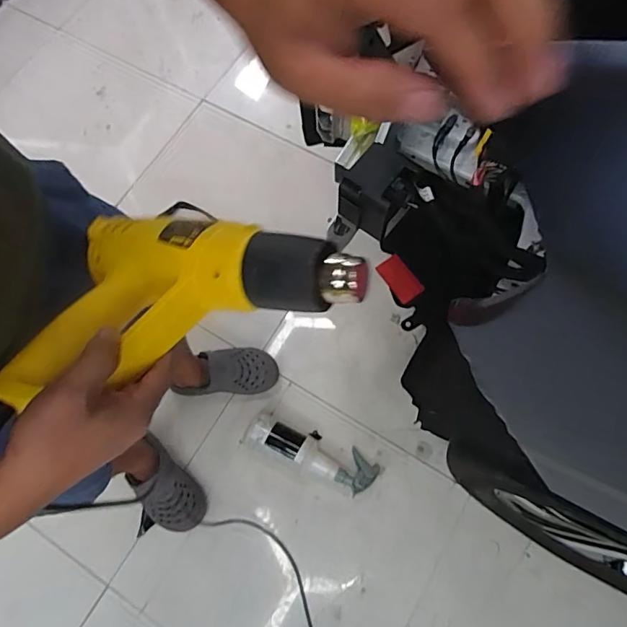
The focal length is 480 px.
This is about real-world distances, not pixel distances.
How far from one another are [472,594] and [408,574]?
14.3 centimetres

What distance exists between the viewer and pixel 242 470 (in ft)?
3.71

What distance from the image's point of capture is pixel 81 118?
1.53m

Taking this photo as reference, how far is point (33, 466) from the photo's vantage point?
308 mm

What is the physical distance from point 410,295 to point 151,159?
95.6 cm

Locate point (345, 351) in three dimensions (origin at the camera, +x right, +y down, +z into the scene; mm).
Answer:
(85, 98, 1257)

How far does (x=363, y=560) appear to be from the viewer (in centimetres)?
109.2

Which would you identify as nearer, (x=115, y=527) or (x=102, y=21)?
(x=115, y=527)

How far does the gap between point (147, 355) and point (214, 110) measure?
4.352ft

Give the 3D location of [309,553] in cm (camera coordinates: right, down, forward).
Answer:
(-1.0, 54.9, 110.1)

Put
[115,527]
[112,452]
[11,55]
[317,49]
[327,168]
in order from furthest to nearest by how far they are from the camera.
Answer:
[11,55]
[327,168]
[115,527]
[112,452]
[317,49]

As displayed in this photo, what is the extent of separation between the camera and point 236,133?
1.48 meters

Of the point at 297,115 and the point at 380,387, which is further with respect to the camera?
the point at 297,115

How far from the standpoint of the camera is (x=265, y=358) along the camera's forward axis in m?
1.18

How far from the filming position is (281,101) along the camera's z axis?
146.7 centimetres

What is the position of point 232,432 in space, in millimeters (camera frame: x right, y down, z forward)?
(-196, 289, 1165)

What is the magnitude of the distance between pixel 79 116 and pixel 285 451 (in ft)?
4.10

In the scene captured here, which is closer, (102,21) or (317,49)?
(317,49)

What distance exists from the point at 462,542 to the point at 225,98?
1397 millimetres

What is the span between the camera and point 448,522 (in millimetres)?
1102

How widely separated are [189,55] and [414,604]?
170.2cm

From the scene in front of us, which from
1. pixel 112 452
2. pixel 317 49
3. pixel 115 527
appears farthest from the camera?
pixel 115 527

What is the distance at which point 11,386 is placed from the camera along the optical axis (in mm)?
341
